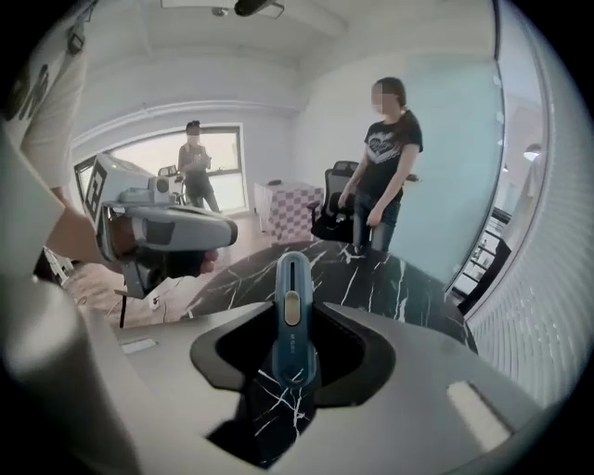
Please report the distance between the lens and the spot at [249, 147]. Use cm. 246.9 centimetres.
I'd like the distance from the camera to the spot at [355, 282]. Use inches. Roughly 15.0 inches.
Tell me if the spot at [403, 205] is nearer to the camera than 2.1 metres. Yes
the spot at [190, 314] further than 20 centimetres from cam Yes
